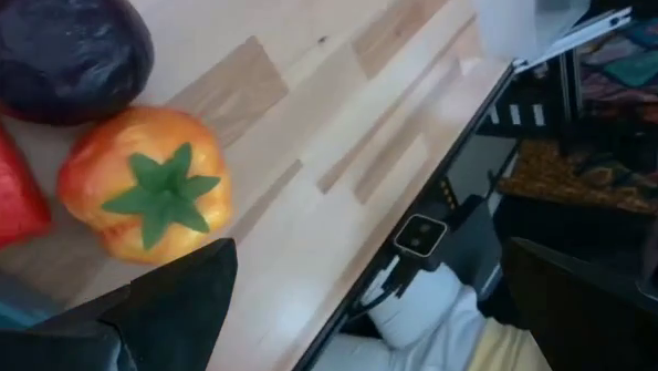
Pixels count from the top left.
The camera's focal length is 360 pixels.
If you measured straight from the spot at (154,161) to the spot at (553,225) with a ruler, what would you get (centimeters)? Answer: 237.3 cm
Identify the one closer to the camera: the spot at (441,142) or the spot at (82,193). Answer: the spot at (82,193)
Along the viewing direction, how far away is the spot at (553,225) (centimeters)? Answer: 205.9 cm
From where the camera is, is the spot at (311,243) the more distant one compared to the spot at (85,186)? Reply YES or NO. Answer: YES
